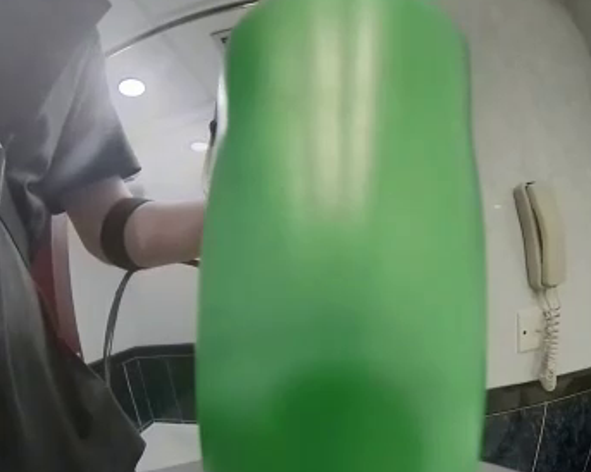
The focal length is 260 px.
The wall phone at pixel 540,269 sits 14.6 in from the camera.
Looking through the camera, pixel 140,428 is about 47.7 in away.
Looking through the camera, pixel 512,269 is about 16.4 in away.
